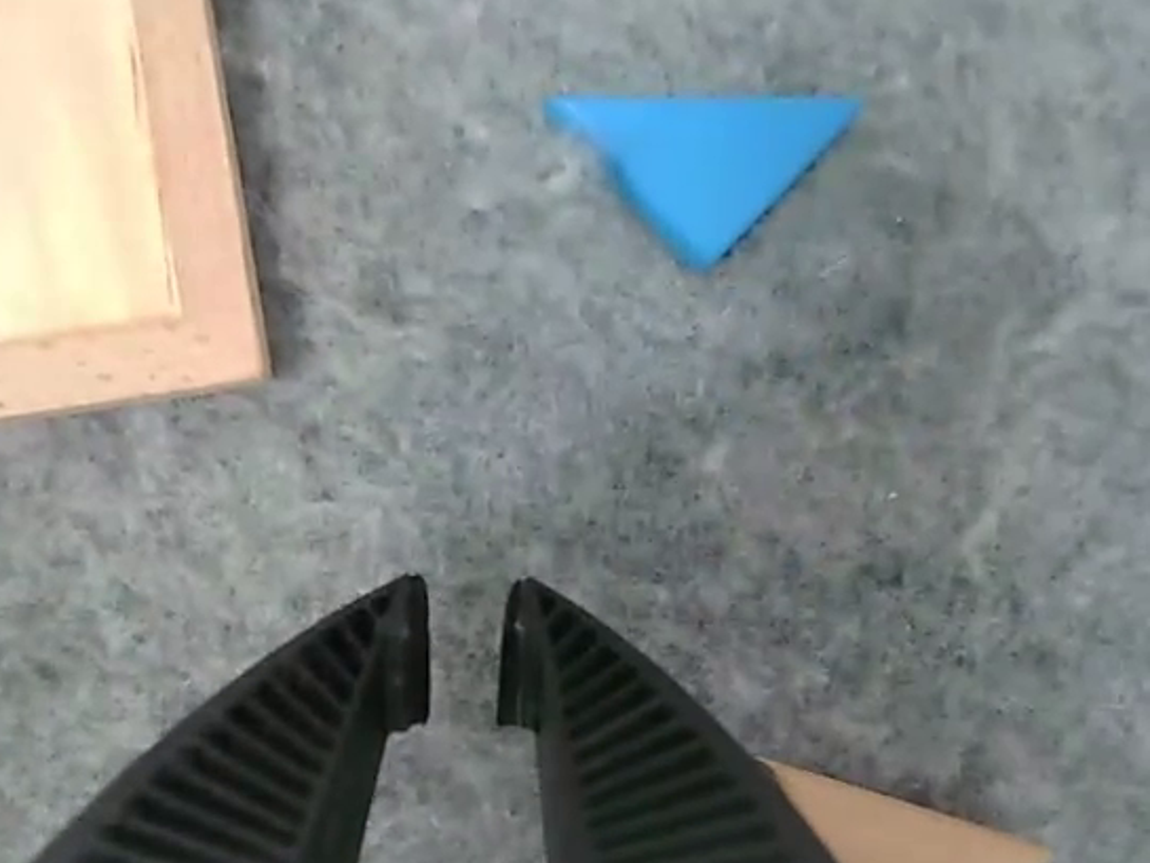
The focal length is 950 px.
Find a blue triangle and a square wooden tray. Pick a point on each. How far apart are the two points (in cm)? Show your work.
Blue triangle: pixel (701, 163), depth ≈ 14.4 cm
Square wooden tray: pixel (26, 245), depth ≈ 13.6 cm
Difference across the image ≈ 9.9 cm
Depth difference = 14.4 − 13.6 = 0.8 cm
Distance = √(difference across the image² + depth difference²) = √(9.9² + 0.8²) = 9.9 cm
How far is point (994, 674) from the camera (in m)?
0.157
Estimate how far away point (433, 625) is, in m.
0.145
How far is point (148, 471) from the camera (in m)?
0.140
